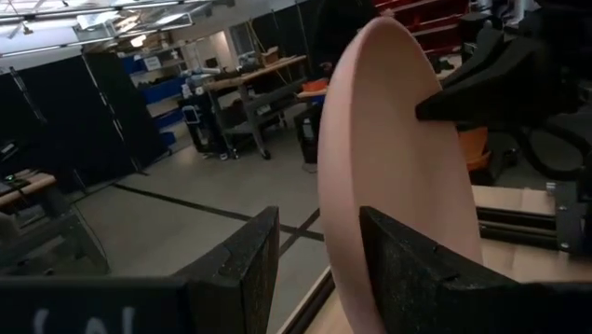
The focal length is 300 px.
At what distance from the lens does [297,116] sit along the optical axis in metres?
3.461

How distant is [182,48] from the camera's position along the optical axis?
5.883 m

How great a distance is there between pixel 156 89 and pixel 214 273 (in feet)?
20.078

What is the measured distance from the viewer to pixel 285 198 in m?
2.960

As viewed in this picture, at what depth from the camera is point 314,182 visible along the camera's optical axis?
3106mm

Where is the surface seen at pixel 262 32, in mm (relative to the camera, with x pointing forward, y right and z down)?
(5361, -589, -2389)

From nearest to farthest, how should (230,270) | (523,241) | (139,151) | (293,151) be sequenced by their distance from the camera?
(230,270)
(523,241)
(293,151)
(139,151)

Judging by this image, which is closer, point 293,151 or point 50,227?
point 50,227

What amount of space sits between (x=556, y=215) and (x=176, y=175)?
4449 mm

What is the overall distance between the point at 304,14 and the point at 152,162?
3553mm

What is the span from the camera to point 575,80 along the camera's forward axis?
188mm

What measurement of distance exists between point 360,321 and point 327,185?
0.149 feet

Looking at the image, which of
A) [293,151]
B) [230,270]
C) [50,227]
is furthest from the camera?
[293,151]

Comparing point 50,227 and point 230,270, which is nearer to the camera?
point 230,270

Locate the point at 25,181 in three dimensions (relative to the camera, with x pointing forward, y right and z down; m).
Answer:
(2.113, -1.914, 0.102)

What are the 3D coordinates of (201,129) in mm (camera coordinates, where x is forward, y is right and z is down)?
(4695, -1471, -586)

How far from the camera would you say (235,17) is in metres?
5.746

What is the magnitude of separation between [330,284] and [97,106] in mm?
5143

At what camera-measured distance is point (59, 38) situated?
5.177m

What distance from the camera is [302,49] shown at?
5035mm

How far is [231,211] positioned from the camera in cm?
298.0

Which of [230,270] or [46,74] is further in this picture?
[46,74]

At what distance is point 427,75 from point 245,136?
4.535 meters
